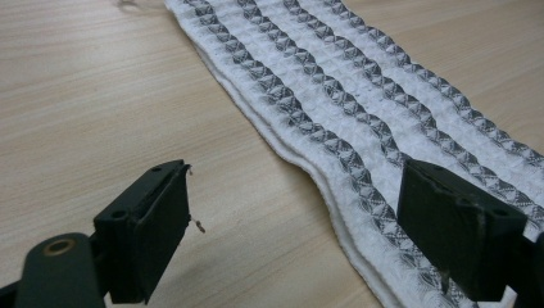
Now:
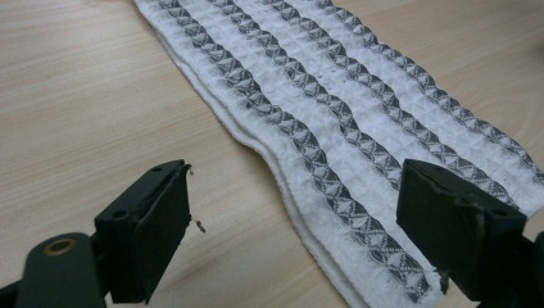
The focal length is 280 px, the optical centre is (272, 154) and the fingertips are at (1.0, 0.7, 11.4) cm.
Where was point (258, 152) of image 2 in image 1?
[305, 170]
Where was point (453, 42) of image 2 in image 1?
[482, 63]
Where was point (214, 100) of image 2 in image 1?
[257, 117]
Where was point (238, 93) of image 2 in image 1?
[279, 109]
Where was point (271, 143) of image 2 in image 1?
[318, 161]
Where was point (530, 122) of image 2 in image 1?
out of view
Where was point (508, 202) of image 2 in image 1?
out of view
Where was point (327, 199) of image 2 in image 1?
[375, 220]
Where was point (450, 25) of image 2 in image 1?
[479, 45]
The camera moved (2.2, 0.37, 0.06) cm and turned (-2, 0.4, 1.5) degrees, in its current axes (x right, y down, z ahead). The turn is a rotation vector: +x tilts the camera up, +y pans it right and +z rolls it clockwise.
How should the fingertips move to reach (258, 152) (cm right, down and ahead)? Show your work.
Same point in image 1: (305, 170)
Lens distortion: small
With the camera's turn undone = (305, 170) rotated by (2, -0.4, -1.5) degrees = (303, 159)
Shift in x = 303 - 258 = 45 px
Pixels from centre = 303 - 272 = 31 px
Depth = (focal length * move right - pixels from centre * move ahead) / shift = (280 * 2.2 - 31 * 0.06) / 45 = (616 - 1.86) / 45 = 614.14 / 45 = 13.6 cm
Right of the camera = (x - centre x) * depth / focal length = (258 - 272) * 13.6 / 280 = -0.7 cm
Down from the camera = (y - centre y) * depth / focal length = (152 - 154) * 13.6 / 280 = -0.1 cm
Offset = (right, down, depth) - fingertips = (-0.7, -0.1, 13.6) - (1.0, 0.7, 11.4) = (-1.7, -0.8, 2.2) cm
Between the fingers? no
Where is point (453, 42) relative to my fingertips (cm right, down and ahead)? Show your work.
Same point in image 1: (482, 63)
Lens distortion: small
With the camera's turn undone = (482, 63) rotated by (2, -0.4, -1.5) degrees = (479, 47)
Shift in x = 479 - 453 = 26 px
Pixels from centre = 479 - 272 = 207 px
Depth = (focal length * move right - pixels from centre * move ahead) / shift = (280 * 2.2 - 207 * 0.06) / 26 = (616 - 12.42) / 26 = 603.58 / 26 = 23.2 cm
Right of the camera ~ 15.2 cm
Down from the camera ~ -9.3 cm
Offset = (right, down, depth) - fingertips = (15.2, -9.3, 23.2) - (1.0, 0.7, 11.4) = (14.2, -10.0, 11.8) cm
Between the fingers? no
